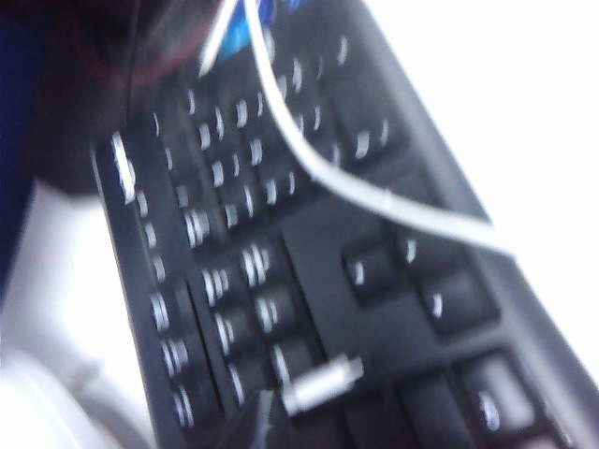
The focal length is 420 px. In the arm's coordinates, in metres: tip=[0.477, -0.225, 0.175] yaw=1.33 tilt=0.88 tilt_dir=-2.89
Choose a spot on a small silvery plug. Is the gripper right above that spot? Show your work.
Small silvery plug: at (322, 383)
Going straight down, the gripper lands at: (356, 377)
Offset right in the picture: about -0.011 m
Offset up in the picture: about -0.003 m
Picture right, in the arm's axes = (cos(yaw), sin(yaw)) = (cos(1.33), sin(1.33)) = (0.238, 0.971)
Picture up, in the arm's axes = (-sin(yaw), cos(yaw)) = (-0.971, 0.238)
Move = offset right * picture right + offset up * picture up = -0.011 * (0.238, 0.971) + (-0.003) * (-0.971, 0.238) = (0.000, -0.011) m
Target = tip + move = (0.477, -0.225) + (0.000, -0.011) = (0.477, -0.236) m
Length of the move = sqrt(0.000^2 + (-0.011)^2) = 0.011 m
Lined up (within 0.02 m)? 0.011 < 0.02, so yes
